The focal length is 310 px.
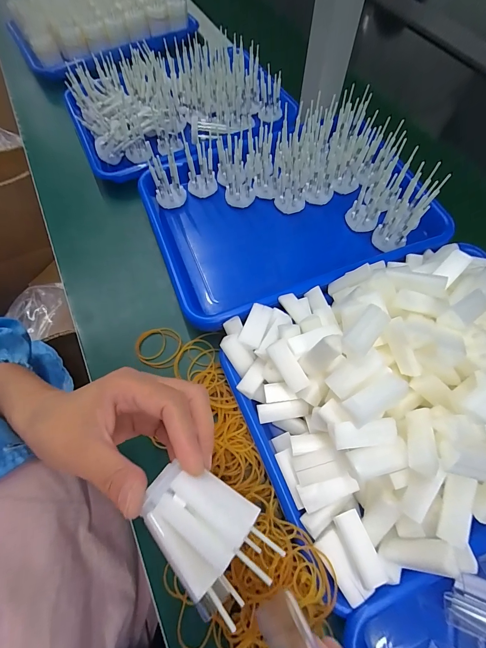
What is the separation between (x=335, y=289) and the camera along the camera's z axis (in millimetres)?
321

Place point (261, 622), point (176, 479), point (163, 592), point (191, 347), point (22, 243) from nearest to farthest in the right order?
point (176, 479), point (261, 622), point (163, 592), point (191, 347), point (22, 243)

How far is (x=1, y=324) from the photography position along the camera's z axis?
308mm

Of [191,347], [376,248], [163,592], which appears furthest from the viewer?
[376,248]

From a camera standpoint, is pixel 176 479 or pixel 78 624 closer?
pixel 176 479

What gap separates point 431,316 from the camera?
24.7 centimetres

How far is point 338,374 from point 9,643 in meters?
0.25

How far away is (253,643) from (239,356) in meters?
0.21

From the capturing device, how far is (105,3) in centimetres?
63.3

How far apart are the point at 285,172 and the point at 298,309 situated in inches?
7.91

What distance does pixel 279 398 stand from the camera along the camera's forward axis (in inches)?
11.05

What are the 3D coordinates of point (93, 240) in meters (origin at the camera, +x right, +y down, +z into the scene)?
(-0.202, -0.112, 0.415)

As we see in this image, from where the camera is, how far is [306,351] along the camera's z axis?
9.96 inches

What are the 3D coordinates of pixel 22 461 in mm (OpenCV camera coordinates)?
(-152, 95, 212)

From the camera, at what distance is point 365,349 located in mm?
223

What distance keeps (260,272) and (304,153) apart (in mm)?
174

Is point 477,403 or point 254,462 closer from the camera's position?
point 477,403

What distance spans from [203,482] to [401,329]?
0.579 feet

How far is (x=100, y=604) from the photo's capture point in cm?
23.7

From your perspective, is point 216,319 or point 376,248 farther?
point 376,248

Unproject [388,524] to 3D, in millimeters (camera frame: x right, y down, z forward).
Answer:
(108, 149, 229)

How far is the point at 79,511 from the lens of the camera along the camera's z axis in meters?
0.26

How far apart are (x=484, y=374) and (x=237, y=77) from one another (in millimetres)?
534
